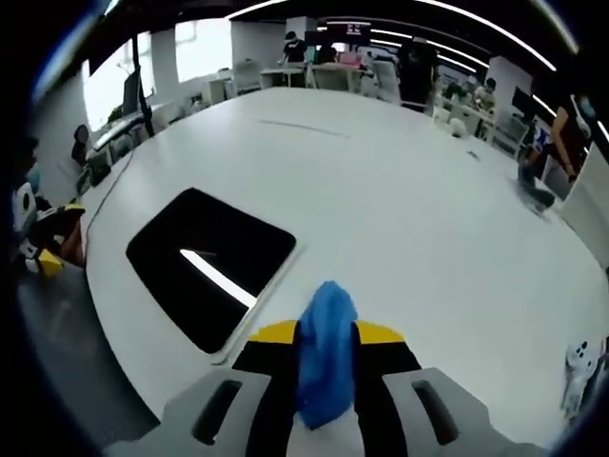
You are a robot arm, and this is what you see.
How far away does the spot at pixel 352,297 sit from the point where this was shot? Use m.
~0.177 metres
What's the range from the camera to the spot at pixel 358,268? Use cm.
~19.8 centimetres
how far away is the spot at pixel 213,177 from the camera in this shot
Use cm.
~30.0 centimetres
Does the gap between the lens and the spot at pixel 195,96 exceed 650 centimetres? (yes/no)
no
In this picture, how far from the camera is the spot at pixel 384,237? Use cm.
~22.6 centimetres
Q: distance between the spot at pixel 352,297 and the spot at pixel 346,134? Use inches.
~15.2 inches
